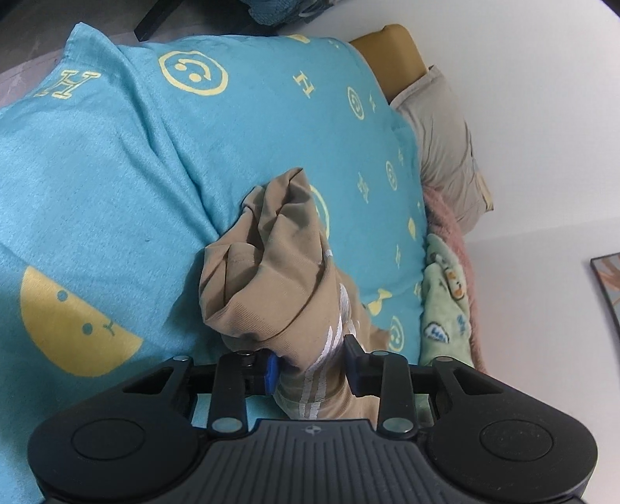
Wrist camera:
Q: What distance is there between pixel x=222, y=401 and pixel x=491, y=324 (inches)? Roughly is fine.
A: 47 inches.
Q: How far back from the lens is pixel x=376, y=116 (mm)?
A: 701 millimetres.
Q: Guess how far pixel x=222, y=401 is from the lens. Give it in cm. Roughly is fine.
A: 7 centimetres.
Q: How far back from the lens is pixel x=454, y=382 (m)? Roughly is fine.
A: 0.07 metres.
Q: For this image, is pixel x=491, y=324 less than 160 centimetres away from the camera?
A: Yes.
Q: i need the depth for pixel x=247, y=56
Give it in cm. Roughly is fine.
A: 29 centimetres.
